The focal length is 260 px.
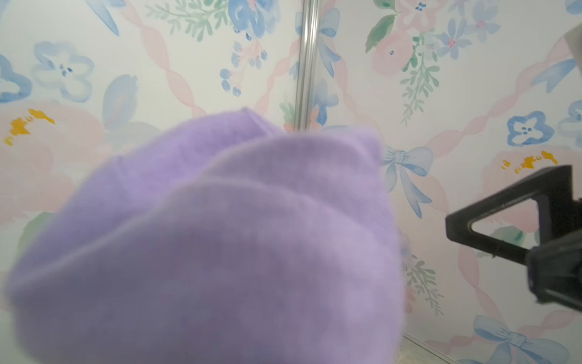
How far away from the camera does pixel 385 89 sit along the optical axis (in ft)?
2.003

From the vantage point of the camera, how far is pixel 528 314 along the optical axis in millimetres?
502

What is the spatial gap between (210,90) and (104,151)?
224 mm

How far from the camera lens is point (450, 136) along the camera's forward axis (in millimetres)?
542

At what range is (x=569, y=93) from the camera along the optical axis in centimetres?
42.2

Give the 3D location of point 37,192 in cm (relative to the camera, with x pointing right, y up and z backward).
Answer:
(-36.3, -1.4, -37.5)

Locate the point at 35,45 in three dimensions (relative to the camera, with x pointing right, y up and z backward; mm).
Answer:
(-335, 167, -343)

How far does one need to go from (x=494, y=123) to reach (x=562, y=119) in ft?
0.290

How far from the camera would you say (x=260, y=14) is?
1.957 feet

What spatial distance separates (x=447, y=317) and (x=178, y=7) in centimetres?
82.5

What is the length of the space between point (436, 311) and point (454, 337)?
0.193 ft

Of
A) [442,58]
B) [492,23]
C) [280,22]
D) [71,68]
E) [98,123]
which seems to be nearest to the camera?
[71,68]

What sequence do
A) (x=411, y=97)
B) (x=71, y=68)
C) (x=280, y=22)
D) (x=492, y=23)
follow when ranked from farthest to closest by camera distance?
(x=280, y=22), (x=411, y=97), (x=492, y=23), (x=71, y=68)

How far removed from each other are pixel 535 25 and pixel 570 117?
153 mm

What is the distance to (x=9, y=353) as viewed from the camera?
0.385 m

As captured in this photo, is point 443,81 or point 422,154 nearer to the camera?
point 443,81

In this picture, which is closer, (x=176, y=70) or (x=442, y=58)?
(x=176, y=70)

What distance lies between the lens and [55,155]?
15.04 inches

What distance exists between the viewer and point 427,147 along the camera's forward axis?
22.54 inches

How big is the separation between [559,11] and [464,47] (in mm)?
129

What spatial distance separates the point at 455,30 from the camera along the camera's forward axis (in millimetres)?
509

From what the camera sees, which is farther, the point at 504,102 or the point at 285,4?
the point at 285,4

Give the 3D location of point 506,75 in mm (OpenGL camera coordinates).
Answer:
(390, 180, -470)
